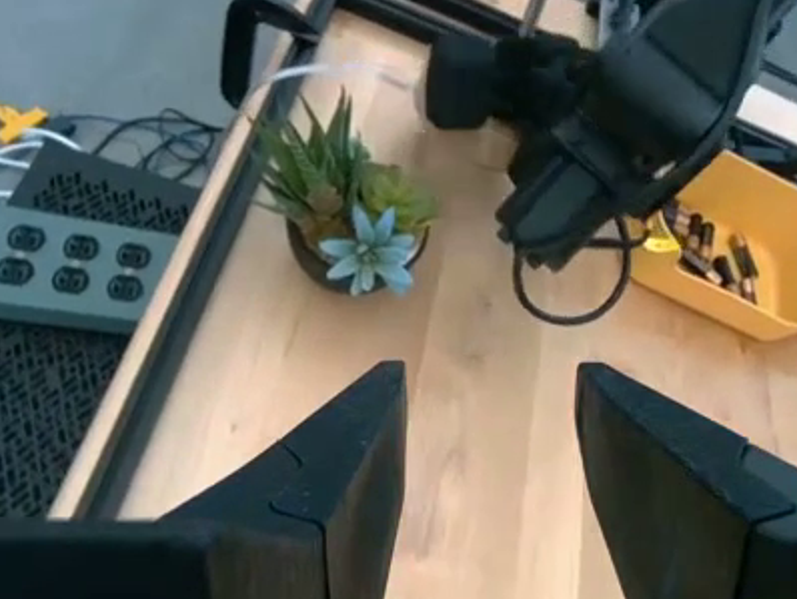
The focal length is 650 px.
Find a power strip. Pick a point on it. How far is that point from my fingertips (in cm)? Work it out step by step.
Where the fingertips would meet: pixel (504, 389), depth ≈ 11.0 cm
Power strip: pixel (31, 267), depth ≈ 64.1 cm
Forward = object depth − fingertip depth = 64.1 − 11.0 = 53.1 cm
Right of the fingertips ≈ -42.1 cm
Down from the fingertips ≈ -2.8 cm
Distance = √(forward² + right² + down²) = √(53.1² + (-42.1)² + (-2.8)²) = 67.8 cm
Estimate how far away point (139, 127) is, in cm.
145.5
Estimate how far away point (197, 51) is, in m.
1.62
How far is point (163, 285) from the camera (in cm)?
45.0
